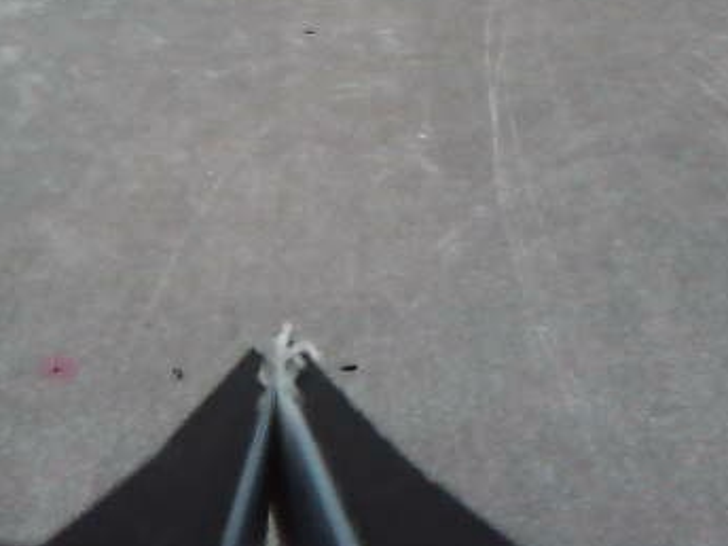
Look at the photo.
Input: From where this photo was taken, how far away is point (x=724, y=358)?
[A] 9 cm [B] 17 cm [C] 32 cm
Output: C
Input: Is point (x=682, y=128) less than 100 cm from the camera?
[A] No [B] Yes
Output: B
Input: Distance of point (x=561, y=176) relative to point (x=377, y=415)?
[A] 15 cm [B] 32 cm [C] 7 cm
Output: A
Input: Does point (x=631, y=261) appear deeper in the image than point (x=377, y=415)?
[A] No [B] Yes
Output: B
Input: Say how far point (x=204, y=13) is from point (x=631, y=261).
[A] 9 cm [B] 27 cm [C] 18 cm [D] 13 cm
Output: B
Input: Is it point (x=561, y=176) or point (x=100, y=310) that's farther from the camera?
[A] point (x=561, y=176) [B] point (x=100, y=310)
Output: A
